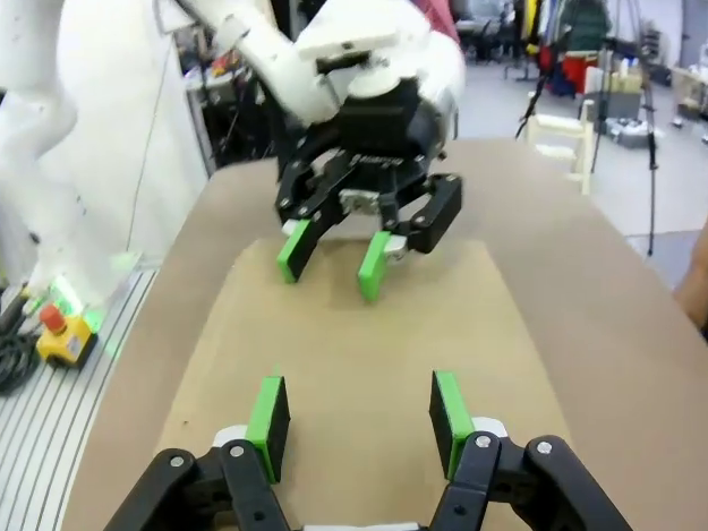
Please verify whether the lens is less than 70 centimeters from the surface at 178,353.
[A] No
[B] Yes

[B] Yes

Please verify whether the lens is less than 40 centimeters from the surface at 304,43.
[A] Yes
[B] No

[A] Yes

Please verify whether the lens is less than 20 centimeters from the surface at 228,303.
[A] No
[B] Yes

[A] No

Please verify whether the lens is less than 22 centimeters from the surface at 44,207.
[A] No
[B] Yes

[A] No

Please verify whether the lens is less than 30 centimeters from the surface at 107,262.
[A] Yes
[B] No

[B] No

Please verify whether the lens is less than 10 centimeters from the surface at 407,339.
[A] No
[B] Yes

[A] No

